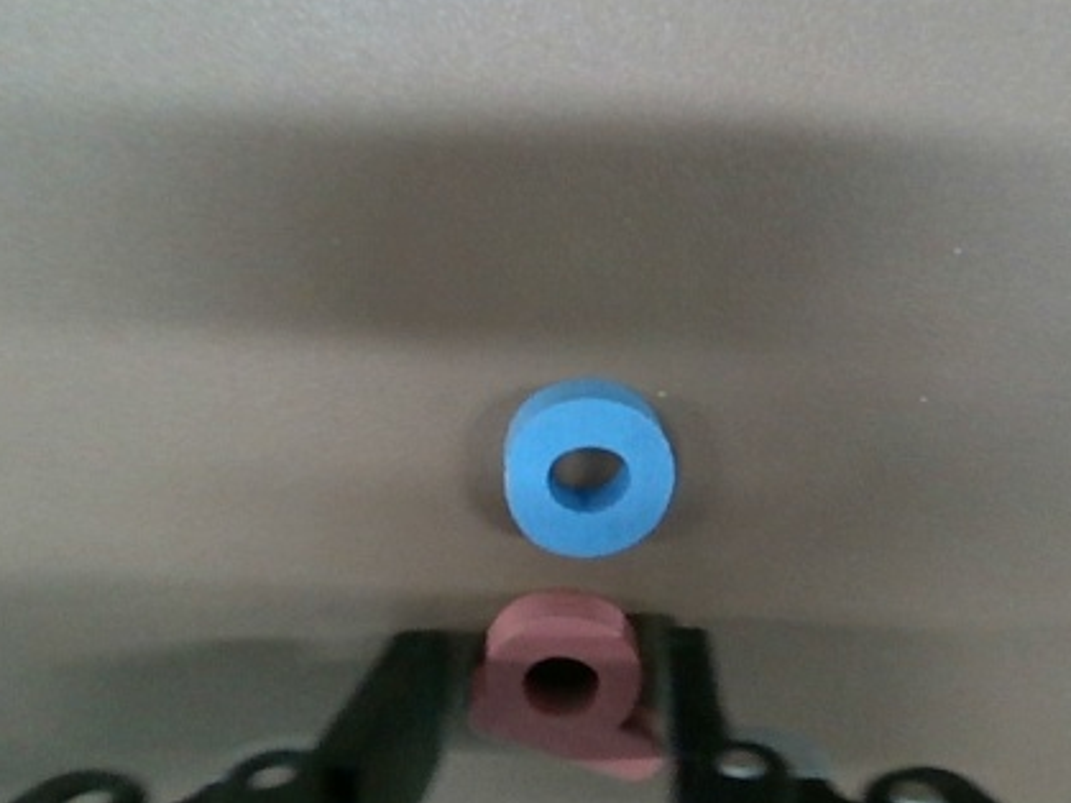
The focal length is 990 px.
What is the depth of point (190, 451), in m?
0.142
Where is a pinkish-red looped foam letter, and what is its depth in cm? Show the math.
Location: (558, 681)
Edge pixels: (485, 647), (641, 698)
Apparent size = sqrt((641 - 485)^2 + (698 - 647)^2) = 164 px
Physical size ≈ 2.6 cm
Depth = focal length * physical size / apparent size = 990 * 2.6 / 164 = 15.7 cm
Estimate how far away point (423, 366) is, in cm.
14.2
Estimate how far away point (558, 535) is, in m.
0.144
